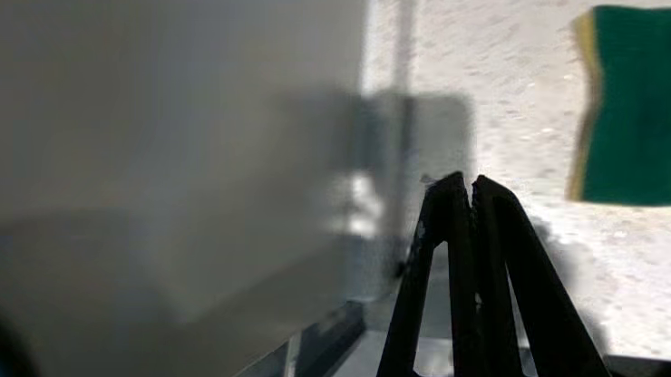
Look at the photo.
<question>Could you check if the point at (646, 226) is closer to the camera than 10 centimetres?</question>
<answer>no</answer>
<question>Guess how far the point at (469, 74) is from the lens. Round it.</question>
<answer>approx. 29 centimetres</answer>
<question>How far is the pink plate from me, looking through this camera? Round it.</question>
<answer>not visible</answer>
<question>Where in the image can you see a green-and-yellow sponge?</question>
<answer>(637, 105)</answer>
